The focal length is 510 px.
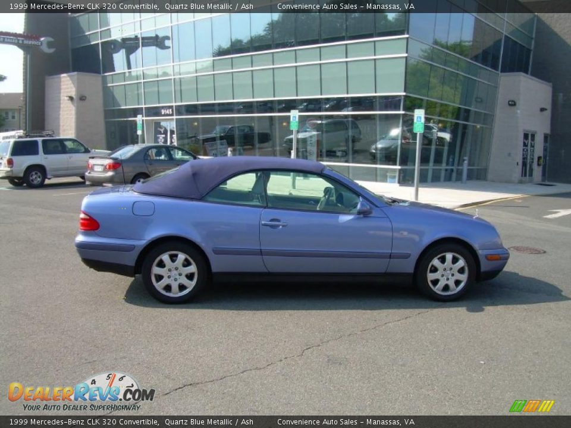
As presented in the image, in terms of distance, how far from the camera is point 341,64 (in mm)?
21312

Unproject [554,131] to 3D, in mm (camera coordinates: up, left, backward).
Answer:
(4872, -15770, -30078)

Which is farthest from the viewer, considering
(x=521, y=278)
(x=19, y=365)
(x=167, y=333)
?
(x=521, y=278)

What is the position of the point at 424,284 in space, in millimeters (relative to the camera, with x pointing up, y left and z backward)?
(-770, -1518, -5598)

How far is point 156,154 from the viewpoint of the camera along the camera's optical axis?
15.7 m

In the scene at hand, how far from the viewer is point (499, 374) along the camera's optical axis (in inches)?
155

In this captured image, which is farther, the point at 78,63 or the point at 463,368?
the point at 78,63

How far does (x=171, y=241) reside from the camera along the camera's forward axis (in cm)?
537

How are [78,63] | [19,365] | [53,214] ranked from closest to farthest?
[19,365]
[53,214]
[78,63]

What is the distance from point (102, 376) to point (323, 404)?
1.65 metres

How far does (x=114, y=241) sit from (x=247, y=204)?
1445mm

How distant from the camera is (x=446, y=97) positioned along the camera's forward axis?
73.4ft

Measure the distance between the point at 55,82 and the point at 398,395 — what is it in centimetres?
3720

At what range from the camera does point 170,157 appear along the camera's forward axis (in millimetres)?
15930

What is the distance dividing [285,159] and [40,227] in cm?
639

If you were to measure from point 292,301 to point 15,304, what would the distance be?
2.92 m

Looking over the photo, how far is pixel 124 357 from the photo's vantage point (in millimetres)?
4098

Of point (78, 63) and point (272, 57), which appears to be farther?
point (78, 63)

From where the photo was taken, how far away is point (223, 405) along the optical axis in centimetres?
341

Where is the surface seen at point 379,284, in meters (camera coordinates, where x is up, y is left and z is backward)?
(-0.82, -1.09, -5.93)

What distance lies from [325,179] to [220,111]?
21763mm

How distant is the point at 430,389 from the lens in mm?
3682

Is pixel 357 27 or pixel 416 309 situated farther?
pixel 357 27
